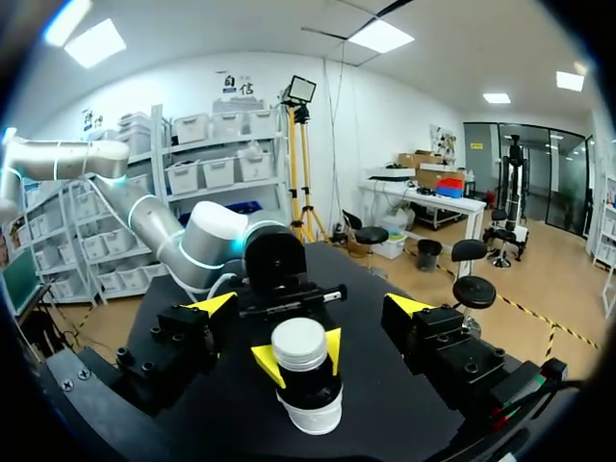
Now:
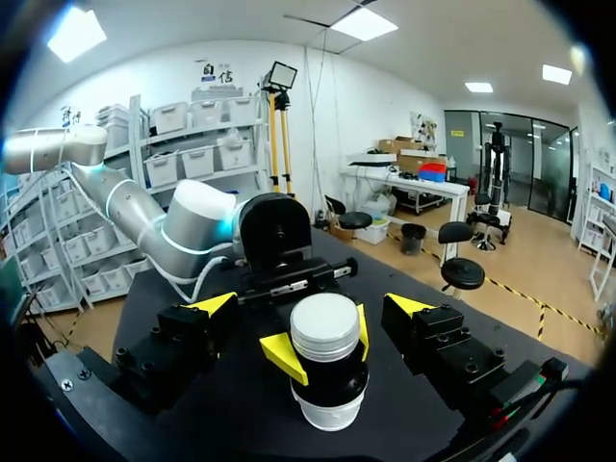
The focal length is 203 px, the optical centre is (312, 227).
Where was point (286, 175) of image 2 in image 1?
[305, 188]
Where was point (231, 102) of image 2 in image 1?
[251, 115]
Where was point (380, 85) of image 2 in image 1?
[399, 97]
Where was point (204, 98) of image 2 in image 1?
[225, 110]
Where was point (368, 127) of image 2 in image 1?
[387, 141]
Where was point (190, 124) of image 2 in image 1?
[211, 135]
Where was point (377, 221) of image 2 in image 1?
[394, 237]
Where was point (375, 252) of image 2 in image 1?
[391, 267]
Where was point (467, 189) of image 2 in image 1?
[483, 205]
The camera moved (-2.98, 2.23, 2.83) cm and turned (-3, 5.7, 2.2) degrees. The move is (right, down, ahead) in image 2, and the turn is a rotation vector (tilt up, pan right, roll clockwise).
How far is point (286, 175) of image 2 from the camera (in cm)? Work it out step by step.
Match in image 1: (305, 188)
Lens distortion: small
Without the rotation = (305, 188) rotated by (3, -5.7, -2.2) degrees = (283, 177)
Parallax in x = 283 − 286 = -3 px, too small to triangulate
Estimated depth ≈ 195.4 cm
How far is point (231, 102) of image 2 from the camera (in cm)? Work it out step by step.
Match in image 1: (251, 115)
Lens distortion: too large to triangulate
Estimated depth ≈ 139.1 cm
